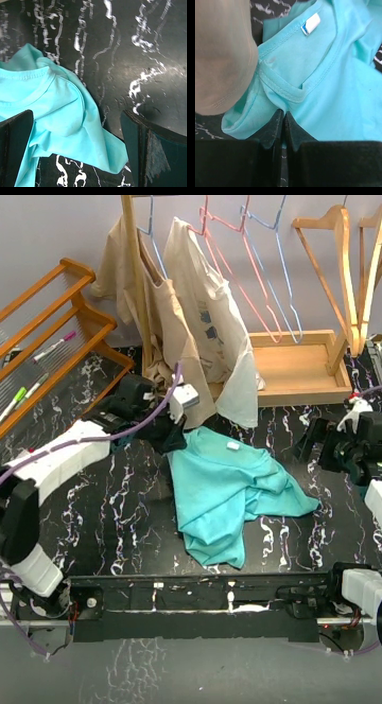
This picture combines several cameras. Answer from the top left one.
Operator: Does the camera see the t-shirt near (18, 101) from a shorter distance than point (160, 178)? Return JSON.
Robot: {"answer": false}
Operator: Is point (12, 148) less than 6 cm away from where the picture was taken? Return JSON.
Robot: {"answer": false}
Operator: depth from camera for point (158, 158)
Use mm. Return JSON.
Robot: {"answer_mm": 81}
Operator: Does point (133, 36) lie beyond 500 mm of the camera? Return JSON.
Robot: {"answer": false}
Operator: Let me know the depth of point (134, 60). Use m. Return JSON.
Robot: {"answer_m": 0.237}
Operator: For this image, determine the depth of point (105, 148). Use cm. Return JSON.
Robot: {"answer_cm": 24.1}
